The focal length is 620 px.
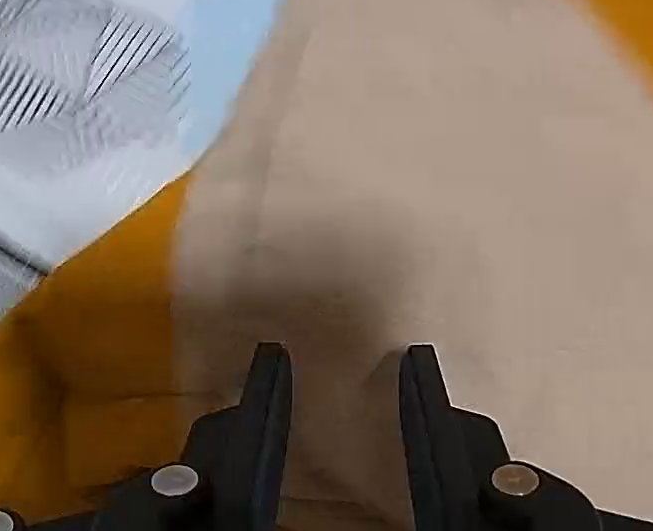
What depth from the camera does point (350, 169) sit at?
14.6 cm

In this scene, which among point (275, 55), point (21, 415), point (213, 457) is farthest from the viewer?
point (275, 55)

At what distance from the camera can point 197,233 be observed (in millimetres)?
142

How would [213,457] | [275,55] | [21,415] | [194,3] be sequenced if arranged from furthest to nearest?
[194,3] → [275,55] → [21,415] → [213,457]

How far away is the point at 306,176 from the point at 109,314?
5.6cm

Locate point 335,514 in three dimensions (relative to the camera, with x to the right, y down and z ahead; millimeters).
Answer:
(2, 58, 135)

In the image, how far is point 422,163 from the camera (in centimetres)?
15.1

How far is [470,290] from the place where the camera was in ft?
0.487

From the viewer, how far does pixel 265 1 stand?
179mm

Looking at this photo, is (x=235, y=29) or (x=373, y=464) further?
(x=235, y=29)

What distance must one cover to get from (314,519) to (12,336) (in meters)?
0.082

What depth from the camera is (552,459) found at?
0.146 metres

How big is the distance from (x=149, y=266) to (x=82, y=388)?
3.3cm

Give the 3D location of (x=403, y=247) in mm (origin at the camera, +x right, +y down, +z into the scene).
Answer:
(18, -4, 146)

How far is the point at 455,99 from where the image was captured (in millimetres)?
156

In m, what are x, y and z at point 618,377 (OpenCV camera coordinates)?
(0.081, 0.033, 0.157)

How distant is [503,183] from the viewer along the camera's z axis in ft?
0.512

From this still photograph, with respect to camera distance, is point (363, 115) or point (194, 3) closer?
point (363, 115)

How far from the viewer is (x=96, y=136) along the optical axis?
0.162 metres

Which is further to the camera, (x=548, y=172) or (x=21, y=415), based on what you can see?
(x=548, y=172)

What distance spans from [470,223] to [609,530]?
0.092 metres

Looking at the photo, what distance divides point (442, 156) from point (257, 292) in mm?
58
